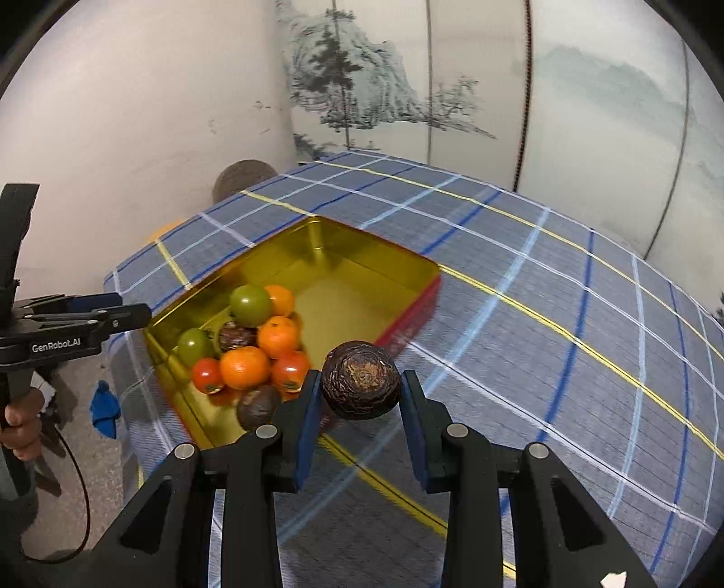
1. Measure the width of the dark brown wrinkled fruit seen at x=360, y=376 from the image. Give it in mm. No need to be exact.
32 mm
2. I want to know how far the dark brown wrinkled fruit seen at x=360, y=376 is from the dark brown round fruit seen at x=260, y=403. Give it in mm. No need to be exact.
104 mm
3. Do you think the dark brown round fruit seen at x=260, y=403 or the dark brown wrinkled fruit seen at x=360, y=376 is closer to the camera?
the dark brown wrinkled fruit
